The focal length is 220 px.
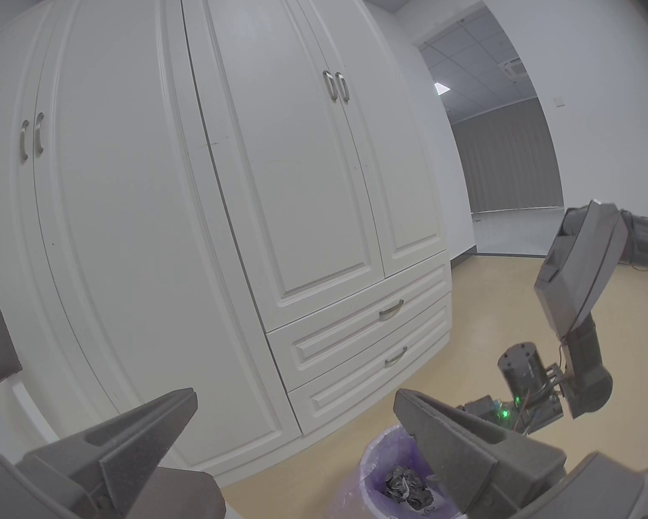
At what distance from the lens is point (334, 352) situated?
1.887ft

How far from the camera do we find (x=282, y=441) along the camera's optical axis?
49.4cm

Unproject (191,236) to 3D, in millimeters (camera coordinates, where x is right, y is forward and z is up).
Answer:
(-262, 390, 52)

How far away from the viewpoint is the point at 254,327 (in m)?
0.46

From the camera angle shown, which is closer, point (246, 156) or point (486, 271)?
point (246, 156)

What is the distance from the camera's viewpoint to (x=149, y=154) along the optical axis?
33.9 centimetres

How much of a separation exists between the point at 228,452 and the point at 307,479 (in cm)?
24.2

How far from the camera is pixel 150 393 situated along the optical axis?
327mm

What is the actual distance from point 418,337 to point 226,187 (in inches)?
31.66

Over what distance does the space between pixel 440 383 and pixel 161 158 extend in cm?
107.8

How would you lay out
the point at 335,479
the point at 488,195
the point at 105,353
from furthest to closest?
the point at 488,195
the point at 335,479
the point at 105,353

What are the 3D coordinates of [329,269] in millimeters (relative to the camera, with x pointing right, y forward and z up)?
(14, 563, -25)

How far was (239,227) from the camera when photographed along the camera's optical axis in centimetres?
44.3

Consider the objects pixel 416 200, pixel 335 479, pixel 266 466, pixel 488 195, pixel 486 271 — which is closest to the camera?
pixel 335 479

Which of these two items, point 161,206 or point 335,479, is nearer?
point 161,206

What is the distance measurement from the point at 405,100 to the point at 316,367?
1.00m

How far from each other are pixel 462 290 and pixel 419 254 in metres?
0.97

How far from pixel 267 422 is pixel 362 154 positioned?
0.80 m

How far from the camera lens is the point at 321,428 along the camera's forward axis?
57.0 cm

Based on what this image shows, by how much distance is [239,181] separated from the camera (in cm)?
44.1

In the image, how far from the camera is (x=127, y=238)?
0.32 meters

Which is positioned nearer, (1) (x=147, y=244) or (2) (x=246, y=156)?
(1) (x=147, y=244)

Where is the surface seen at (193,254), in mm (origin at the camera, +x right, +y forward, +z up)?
(-259, 392, 15)
